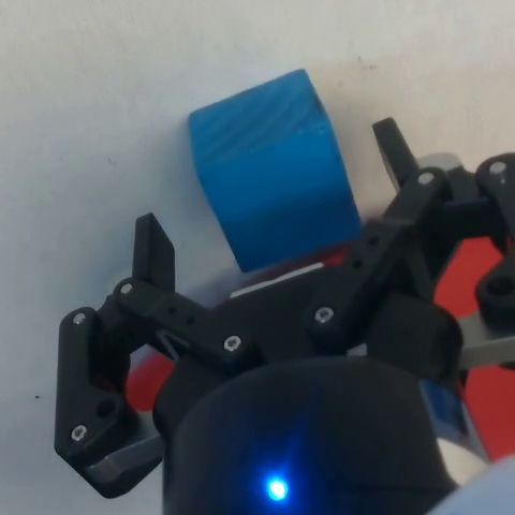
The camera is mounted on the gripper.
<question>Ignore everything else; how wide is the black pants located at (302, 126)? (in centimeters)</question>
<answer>not in frame</answer>
